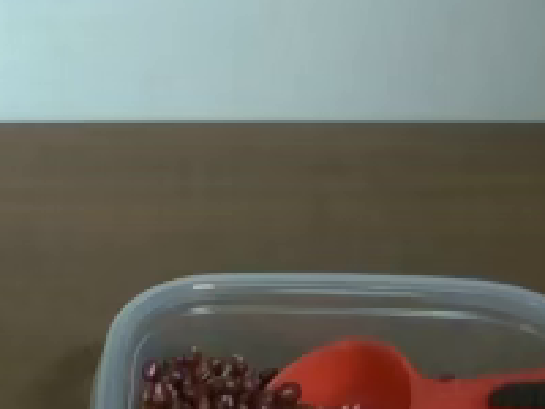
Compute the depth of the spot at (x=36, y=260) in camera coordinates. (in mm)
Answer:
458mm
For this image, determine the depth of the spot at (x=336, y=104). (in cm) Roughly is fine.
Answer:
63cm
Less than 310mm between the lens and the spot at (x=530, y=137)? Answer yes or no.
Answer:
No
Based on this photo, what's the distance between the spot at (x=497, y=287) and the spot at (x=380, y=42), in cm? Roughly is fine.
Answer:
32cm
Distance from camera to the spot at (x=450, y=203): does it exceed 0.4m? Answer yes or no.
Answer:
Yes
